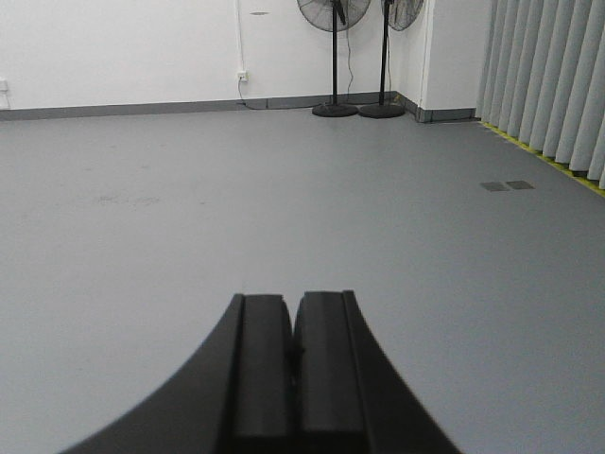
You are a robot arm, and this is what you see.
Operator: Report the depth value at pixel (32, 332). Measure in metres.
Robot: It's about 1.523 m away.
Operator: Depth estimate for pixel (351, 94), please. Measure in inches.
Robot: Its depth is about 160.6 in.
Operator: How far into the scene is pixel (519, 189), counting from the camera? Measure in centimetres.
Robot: It's 236.7 cm away.
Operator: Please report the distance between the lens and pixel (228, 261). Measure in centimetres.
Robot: I'd say 186.3 cm.
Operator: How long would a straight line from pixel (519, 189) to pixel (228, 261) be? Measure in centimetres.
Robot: Around 151.3 cm, point to point.
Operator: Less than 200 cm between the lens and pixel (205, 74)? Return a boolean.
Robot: False
